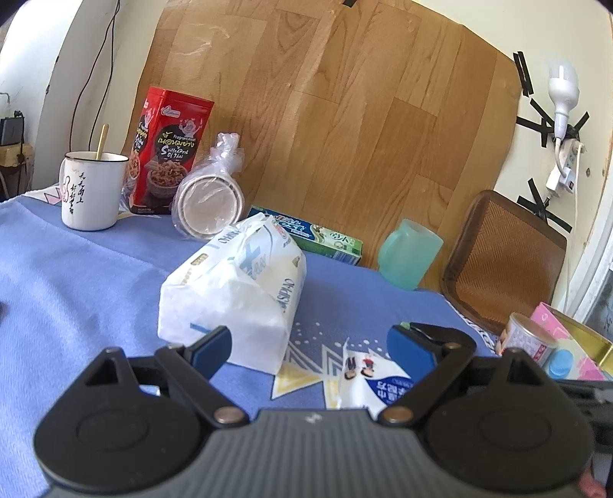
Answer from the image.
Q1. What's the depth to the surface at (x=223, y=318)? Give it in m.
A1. roughly 0.160 meters

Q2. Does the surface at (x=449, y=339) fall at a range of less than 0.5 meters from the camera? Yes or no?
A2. yes

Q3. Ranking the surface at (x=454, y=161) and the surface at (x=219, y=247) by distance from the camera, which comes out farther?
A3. the surface at (x=454, y=161)

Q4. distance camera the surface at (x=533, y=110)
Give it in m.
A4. roughly 0.425 meters

